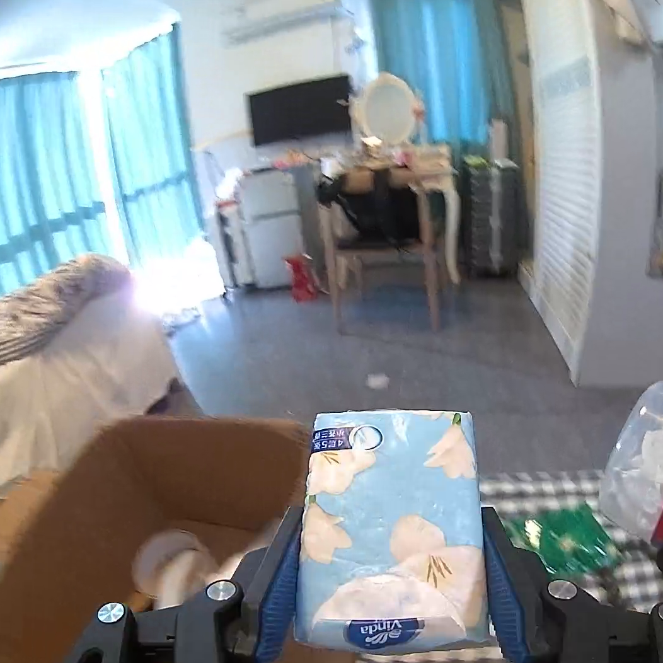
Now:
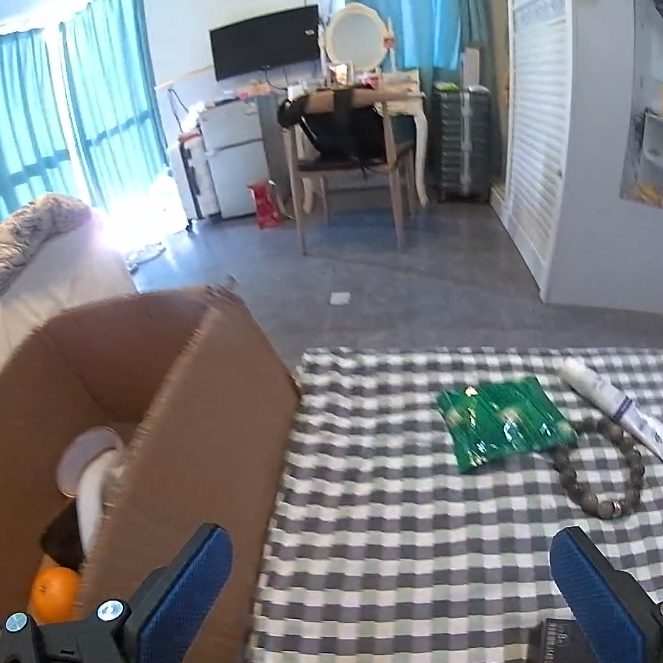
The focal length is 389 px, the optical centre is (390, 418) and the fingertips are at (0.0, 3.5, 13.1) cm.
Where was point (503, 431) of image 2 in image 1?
[561, 557]
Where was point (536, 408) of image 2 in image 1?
[588, 534]
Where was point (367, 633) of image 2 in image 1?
out of view
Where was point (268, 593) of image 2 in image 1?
out of view
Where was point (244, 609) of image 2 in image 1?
out of view
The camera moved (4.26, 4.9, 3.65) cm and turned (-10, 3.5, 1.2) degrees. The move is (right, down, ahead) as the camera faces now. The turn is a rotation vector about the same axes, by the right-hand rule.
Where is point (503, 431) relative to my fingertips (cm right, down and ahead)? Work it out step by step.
In image 1: (561, 557)
Lens distortion: too large to triangulate
Estimated depth ≈ 25.8 cm
Right of the camera ≈ 7.7 cm
Down from the camera ≈ 0.9 cm
From the fingertips = (right, down, depth) − fingertips = (7.7, 0.9, 25.8) − (0.0, 3.5, 13.1) = (7.7, -2.6, 12.7) cm
Is that point where the fingertips would close? no
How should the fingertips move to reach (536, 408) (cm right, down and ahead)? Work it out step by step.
In image 1: (588, 534)
Lens distortion: too large to triangulate
Estimated depth ≈ 26.8 cm
Right of the camera ≈ 10.6 cm
Down from the camera ≈ -0.7 cm
From the fingertips = (right, down, depth) − fingertips = (10.6, -0.7, 26.8) − (0.0, 3.5, 13.1) = (10.6, -4.2, 13.7) cm
Is that point where the fingertips would close? no
